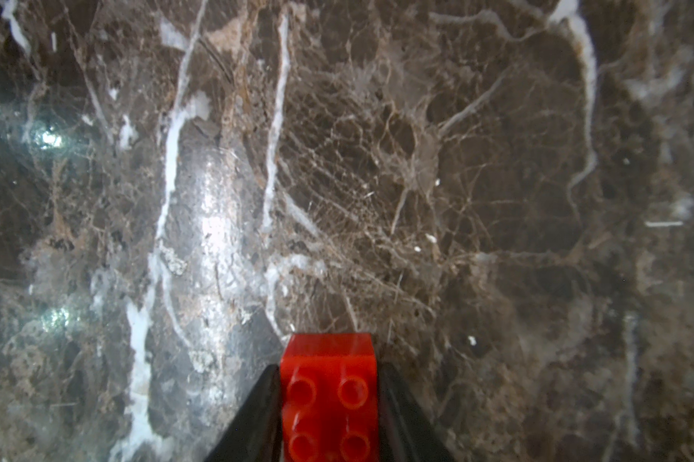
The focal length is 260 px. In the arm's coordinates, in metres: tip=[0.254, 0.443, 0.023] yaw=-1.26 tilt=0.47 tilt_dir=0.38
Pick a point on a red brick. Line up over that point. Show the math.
Red brick: at (329, 395)
Spot straight below the gripper: (331, 377)
Offset right in the picture ≈ 0.000 m
Offset up in the picture ≈ 0.001 m
Picture right, in the arm's axes = (cos(yaw), sin(yaw)) = (cos(-1.26), sin(-1.26)) = (0.306, -0.952)
Picture up, in the arm's axes = (-sin(yaw), cos(yaw)) = (0.952, 0.306)
Move = offset right × picture right + offset up × picture up = 0.000 × (0.306, -0.952) + 0.001 × (0.952, 0.306) = (0.001, 0.000) m
New position = tip + move = (0.254, 0.443) + (0.001, 0.000) = (0.255, 0.443) m
Length of the move = √(0.001² + 0.000²) = 0.001 m
Lined up before the move (within 0.02 m)? 0.001 < 0.02, so yes
